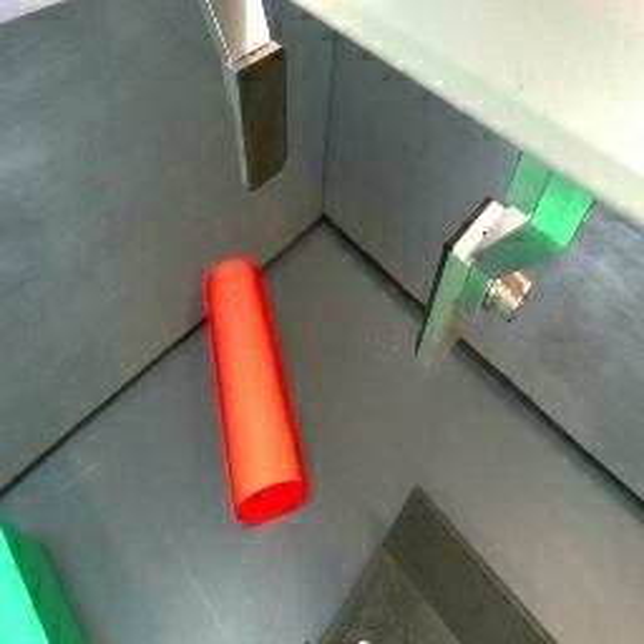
Please tell me the depth of the spot at pixel column 554, row 451 as seen from the camera. No need to be exact. Tell me briefly.
I'd estimate 0.30 m.
Compare the depth of the spot at pixel column 338, row 489 and the spot at pixel column 267, row 76; which is closer to the camera? Tell me briefly.
The spot at pixel column 267, row 76, by the look of it.
Is the spot at pixel column 132, row 537 nearer to the point the photo was taken from than the spot at pixel column 277, row 41?
yep
